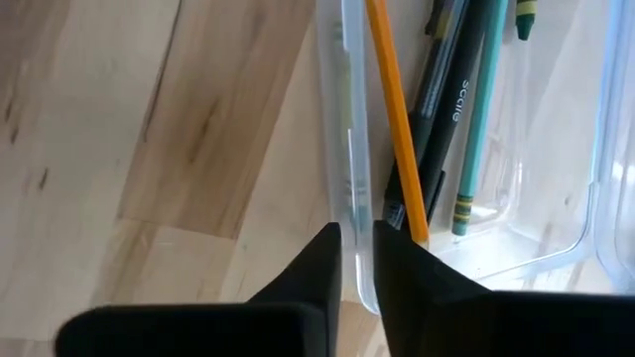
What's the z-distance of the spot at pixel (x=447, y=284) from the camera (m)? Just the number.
0.064
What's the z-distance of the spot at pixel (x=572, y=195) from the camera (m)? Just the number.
0.193
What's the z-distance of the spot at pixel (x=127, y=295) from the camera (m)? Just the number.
0.116
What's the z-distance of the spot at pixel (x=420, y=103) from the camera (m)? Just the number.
0.137
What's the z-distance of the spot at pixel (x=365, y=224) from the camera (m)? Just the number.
0.143
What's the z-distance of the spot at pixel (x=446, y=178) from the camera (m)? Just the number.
0.155
